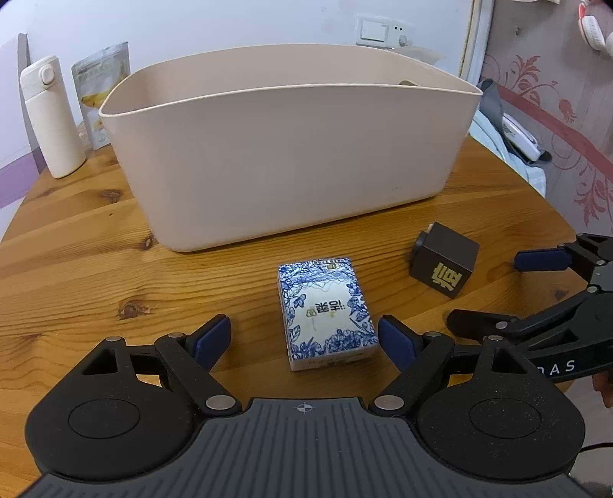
point (117, 212) z-depth (m)	0.24
point (447, 66) camera distance (m)	0.67
point (180, 41) depth beyond point (459, 137) (m)	0.25
which nearer point (408, 391) or point (544, 334)	point (408, 391)
sensor-to-point (277, 253) distance (m)	0.21
true distance point (459, 137) to point (277, 253) (m)	0.18
3D dist point (117, 212) to point (447, 66) (m)	0.93
